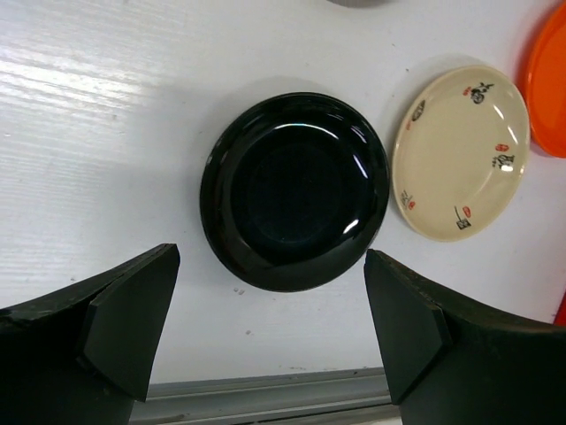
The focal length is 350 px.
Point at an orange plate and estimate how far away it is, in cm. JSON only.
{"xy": [545, 75], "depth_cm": 32.7}
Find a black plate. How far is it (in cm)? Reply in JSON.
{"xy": [295, 186], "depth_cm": 26.8}
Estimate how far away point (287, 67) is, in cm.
24.7
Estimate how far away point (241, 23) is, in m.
0.229
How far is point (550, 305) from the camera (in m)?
0.439
